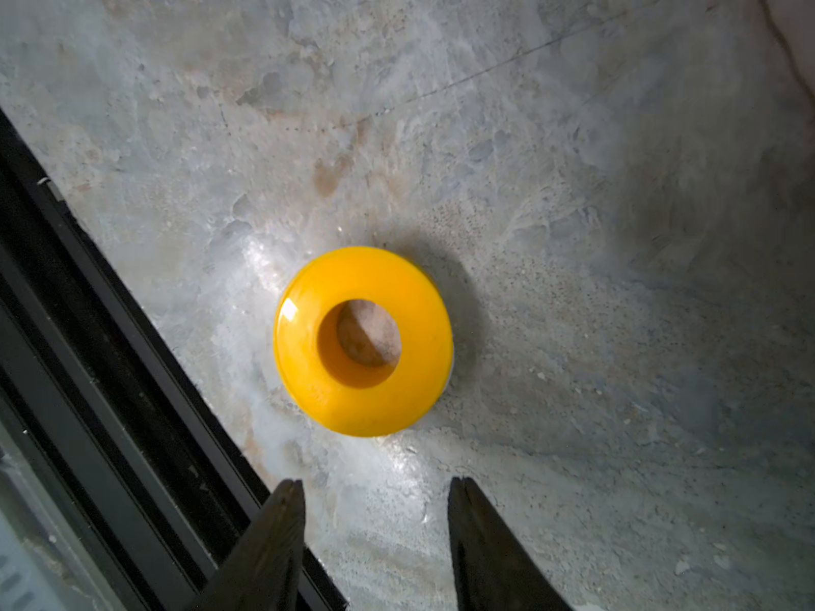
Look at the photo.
I'm the arm. In my wrist camera, how far is the yellow sealing tape roll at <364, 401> above or below where I'm pointing?
Up: 0.011 m.
After a 0.039 m push forward along its pointing axis, is the end effector still shy of the yellow sealing tape roll?
A) No B) Yes
A
How far must the arm move sideways so the gripper is aligned with the yellow sealing tape roll?
Left: 0.002 m.
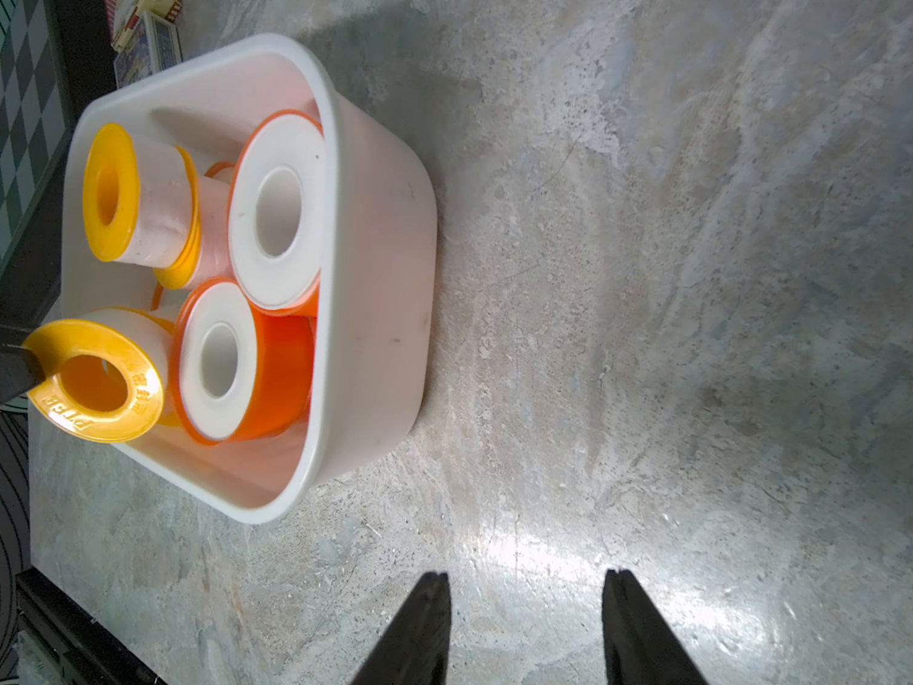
I'm the arm. In my wrist camera, how far is the white storage box at <200, 107> above or below where I'm pointing?
A) up: 0.100 m B) down: 0.100 m
A
After a 0.2 m push forward along its pointing axis, is the end effector still shy of the white storage box at <200, 107>?
A) Yes B) No
B
How far must the arm move sideways so the gripper is aligned with the white storage box at <200, 107>?
A) left: 0.144 m B) right: 0.144 m
A
